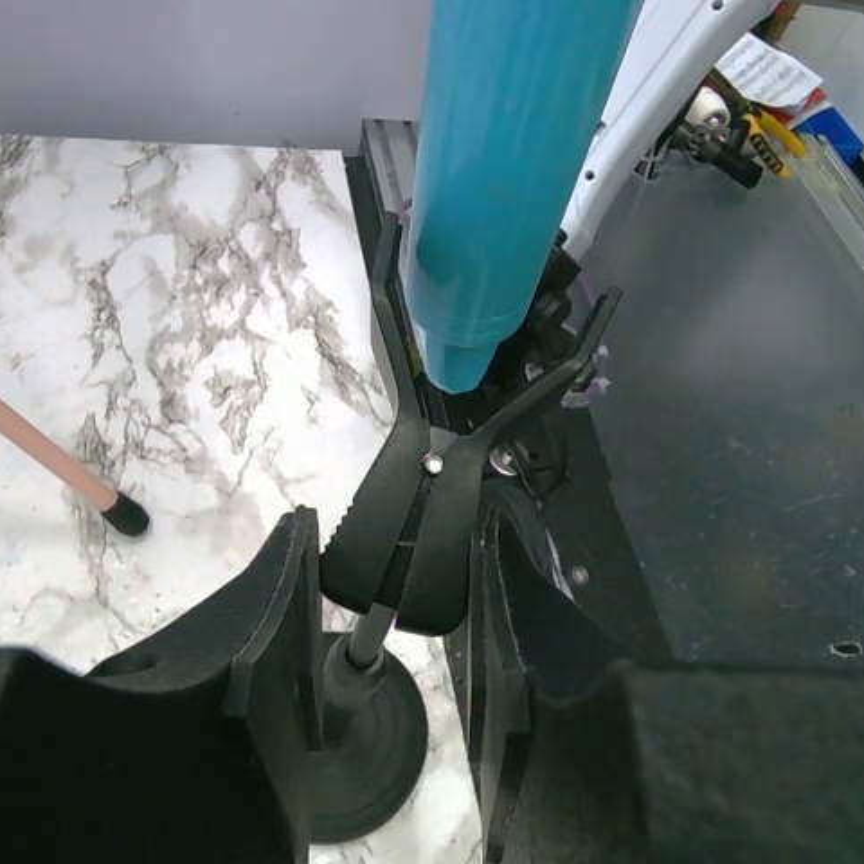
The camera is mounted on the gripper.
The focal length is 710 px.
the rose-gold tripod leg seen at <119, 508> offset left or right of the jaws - left: 18.0 cm
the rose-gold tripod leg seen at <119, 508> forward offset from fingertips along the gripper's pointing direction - 15.4 cm
